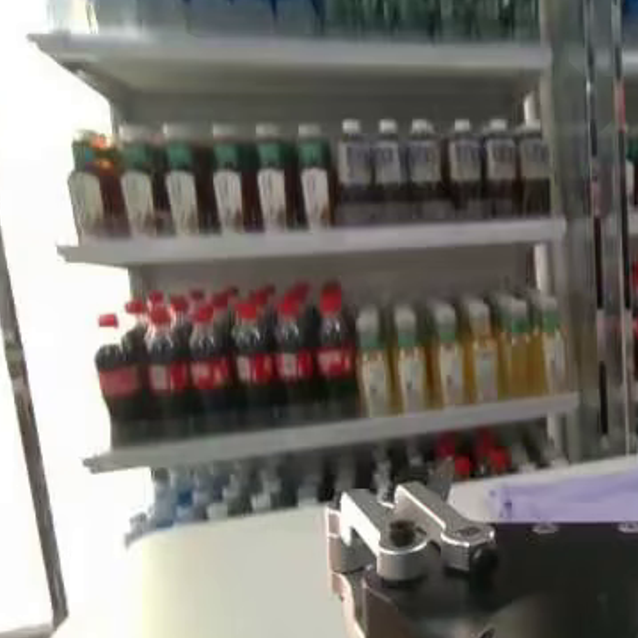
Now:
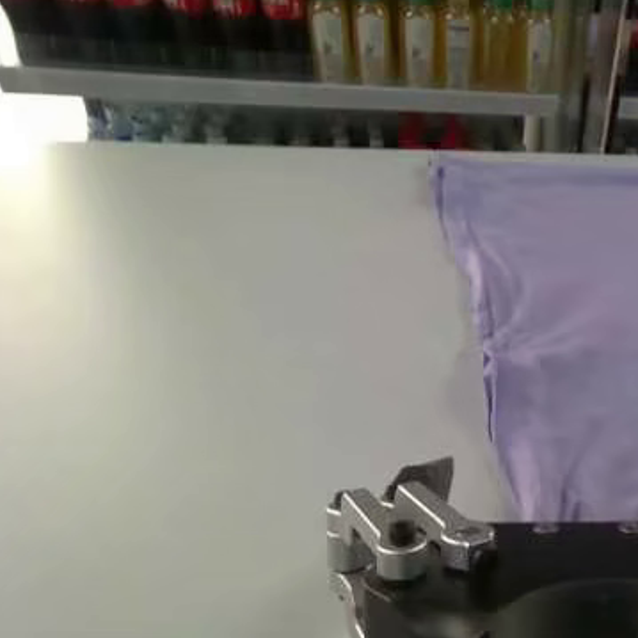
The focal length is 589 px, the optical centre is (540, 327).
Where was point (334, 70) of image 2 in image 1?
[379, 406]
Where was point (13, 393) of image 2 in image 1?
out of view
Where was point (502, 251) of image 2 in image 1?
hidden
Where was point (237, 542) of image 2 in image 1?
out of view
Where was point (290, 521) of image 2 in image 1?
out of view
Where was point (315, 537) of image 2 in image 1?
out of view
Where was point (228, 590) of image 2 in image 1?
out of view
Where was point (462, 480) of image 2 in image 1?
out of view
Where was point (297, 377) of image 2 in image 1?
out of view
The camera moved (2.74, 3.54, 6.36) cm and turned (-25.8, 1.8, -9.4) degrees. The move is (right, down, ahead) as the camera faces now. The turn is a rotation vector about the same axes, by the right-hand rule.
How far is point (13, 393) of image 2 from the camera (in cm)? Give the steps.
Same point in image 1: out of view, so can't triangulate
Depth by eye ≈ 27.8 cm
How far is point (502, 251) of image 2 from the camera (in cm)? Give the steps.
Same point in image 1: hidden, so can't triangulate
Depth by eye ≈ 44.1 cm
